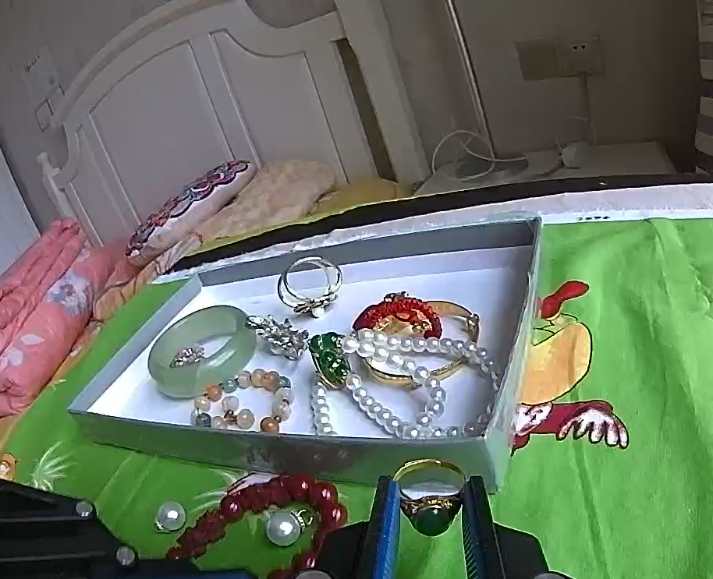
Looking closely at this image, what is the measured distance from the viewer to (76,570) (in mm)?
126

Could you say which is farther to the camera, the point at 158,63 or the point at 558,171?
the point at 158,63

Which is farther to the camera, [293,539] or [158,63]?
[158,63]

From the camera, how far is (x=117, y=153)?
148.8 centimetres

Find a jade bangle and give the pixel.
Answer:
(203,348)

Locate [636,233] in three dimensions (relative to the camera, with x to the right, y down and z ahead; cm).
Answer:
(18.1, -4.4, 27.8)

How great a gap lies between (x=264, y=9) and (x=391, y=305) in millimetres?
1121

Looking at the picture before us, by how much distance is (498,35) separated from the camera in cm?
90.0

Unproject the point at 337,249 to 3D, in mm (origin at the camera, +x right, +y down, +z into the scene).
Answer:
(-14, -28, 342)

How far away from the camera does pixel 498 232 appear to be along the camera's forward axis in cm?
28.4

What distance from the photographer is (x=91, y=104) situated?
140.7 centimetres

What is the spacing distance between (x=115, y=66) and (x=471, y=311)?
1518 mm

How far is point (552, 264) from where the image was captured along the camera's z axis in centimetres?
27.5

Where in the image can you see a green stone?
[429,521]

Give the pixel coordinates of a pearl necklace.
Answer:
(396, 399)

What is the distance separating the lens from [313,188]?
1131 millimetres

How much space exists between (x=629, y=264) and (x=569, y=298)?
52mm

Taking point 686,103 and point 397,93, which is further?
point 397,93

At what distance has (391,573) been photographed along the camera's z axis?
0.08m

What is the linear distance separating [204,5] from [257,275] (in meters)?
1.07
